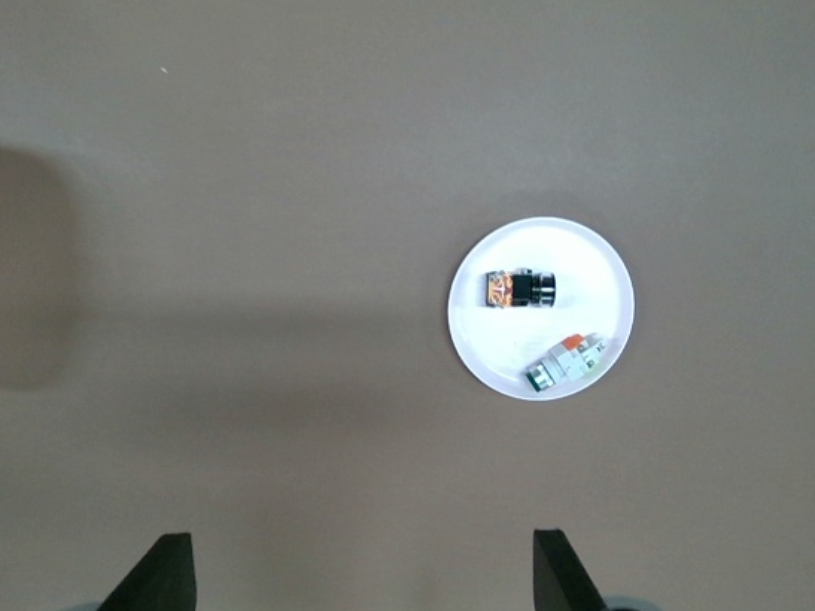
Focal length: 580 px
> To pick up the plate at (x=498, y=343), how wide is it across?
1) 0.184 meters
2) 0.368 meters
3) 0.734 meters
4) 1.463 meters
1
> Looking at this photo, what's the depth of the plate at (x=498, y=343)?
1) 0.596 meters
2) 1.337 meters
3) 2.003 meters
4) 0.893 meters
1
